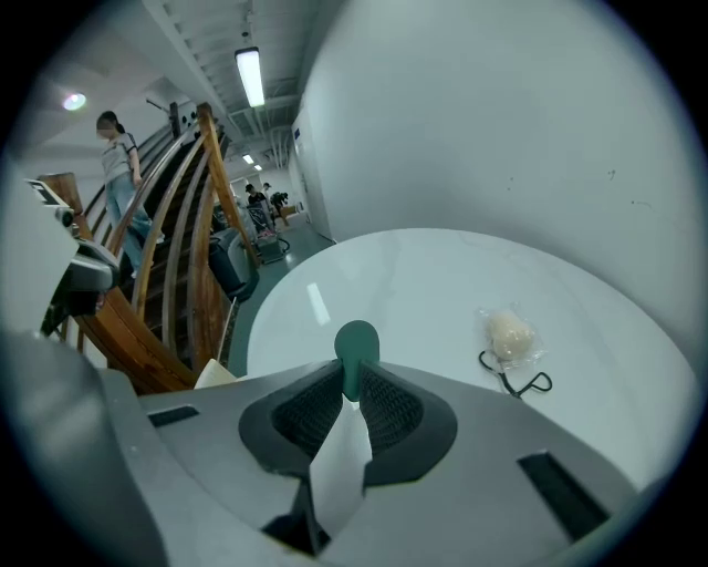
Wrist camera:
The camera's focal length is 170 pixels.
Prompt: Tell me which of the point at <263, 251> and the point at <391, 315> is more distant from the lens.
Response: the point at <263, 251>

Prompt: Is the point at <246, 338> at less than 200 centimetres from the camera? Reply YES or NO.
Response: YES

Prompt: Distance of the point at <495, 281> from the lens? A rough figure will do. Spell it out.
Response: twenty-three centimetres

